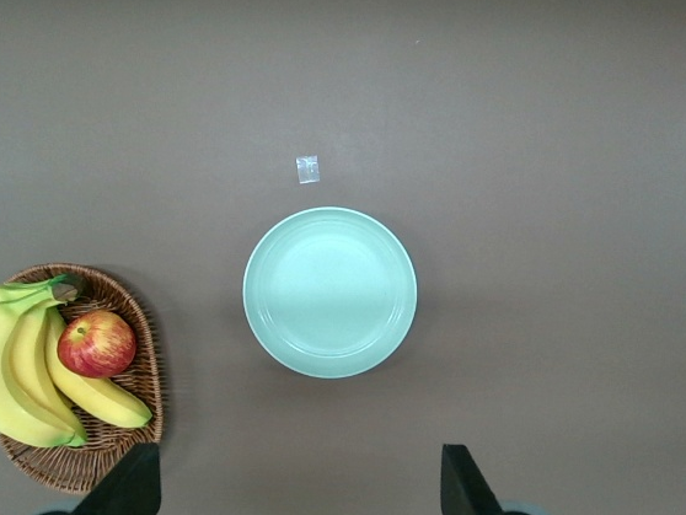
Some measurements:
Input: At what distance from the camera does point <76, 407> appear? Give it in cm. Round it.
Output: Maybe 57 cm.
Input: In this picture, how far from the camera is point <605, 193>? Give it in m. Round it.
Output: Roughly 0.56 m.
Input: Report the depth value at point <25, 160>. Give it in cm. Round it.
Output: Looks like 55 cm.
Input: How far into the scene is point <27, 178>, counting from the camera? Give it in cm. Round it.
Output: Close to 55 cm.
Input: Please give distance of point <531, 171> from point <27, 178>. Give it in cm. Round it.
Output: approx 59 cm
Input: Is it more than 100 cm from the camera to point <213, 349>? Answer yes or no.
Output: No
